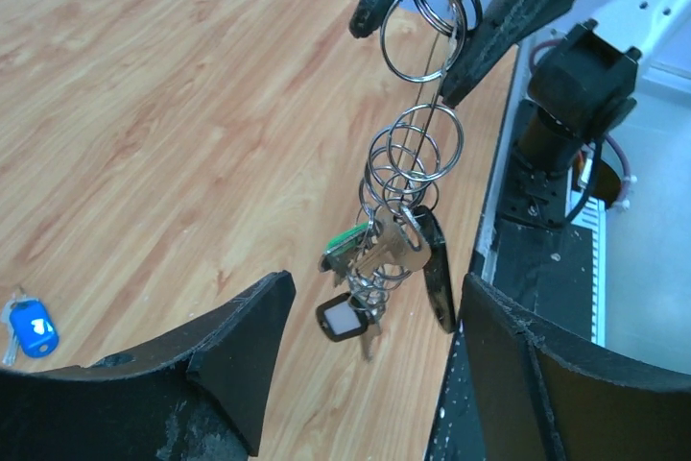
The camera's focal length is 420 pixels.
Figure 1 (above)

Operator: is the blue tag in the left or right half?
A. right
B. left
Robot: B. left
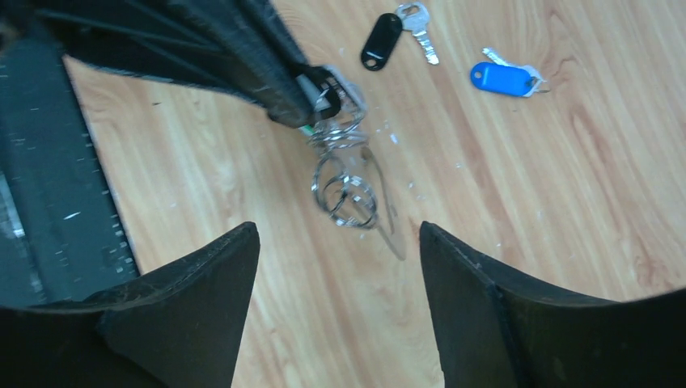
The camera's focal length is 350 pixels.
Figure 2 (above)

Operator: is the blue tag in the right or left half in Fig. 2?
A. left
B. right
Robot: B. right
